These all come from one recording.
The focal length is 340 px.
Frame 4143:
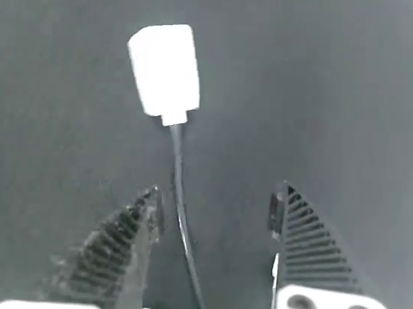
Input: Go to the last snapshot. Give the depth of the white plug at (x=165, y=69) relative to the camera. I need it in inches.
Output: 8.0
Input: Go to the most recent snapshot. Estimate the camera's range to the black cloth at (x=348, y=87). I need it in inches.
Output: 10.7
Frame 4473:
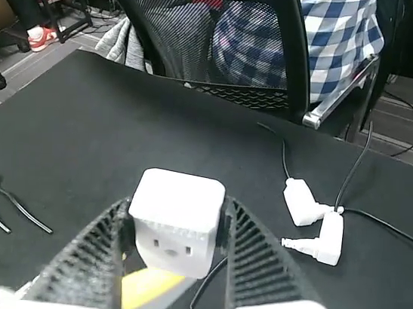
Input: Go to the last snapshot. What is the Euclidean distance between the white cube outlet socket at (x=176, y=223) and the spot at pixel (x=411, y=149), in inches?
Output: 54.0
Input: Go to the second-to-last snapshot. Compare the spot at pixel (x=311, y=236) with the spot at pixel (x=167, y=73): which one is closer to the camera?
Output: spot at pixel (x=311, y=236)
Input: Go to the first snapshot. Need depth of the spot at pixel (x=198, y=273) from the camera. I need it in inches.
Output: 9.5
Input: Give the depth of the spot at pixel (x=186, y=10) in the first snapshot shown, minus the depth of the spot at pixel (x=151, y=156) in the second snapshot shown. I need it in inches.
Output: -10.8
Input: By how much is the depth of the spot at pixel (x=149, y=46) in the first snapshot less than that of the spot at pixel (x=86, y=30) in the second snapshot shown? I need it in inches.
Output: 69.4
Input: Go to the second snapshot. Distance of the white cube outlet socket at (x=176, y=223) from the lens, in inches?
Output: 4.5
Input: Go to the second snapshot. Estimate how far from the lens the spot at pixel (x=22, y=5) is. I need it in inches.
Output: 68.6
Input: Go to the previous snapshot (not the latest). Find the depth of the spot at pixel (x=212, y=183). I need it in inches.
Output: 9.2
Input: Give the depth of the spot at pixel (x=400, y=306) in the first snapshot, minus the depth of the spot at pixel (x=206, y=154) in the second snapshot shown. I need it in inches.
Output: -4.8
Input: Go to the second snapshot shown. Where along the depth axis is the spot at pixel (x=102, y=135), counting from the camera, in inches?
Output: 20.5
